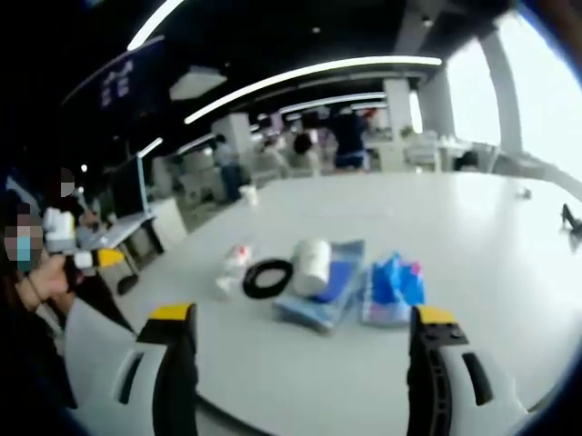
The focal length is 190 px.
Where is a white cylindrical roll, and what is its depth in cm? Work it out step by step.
Pixel: (312, 252)
Edge pixels: (310, 296), (314, 239)
Apparent span = sqrt((314 - 310)**2 + (296 - 239)**2) = 57 px
Actual span ~ 9.9 cm
Distance from the camera = focal length * actual span / apparent span = 190 * 9.9 / 57 = 33.0 cm
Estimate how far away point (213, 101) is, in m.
3.80
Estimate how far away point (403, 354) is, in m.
0.18
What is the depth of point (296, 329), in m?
0.26
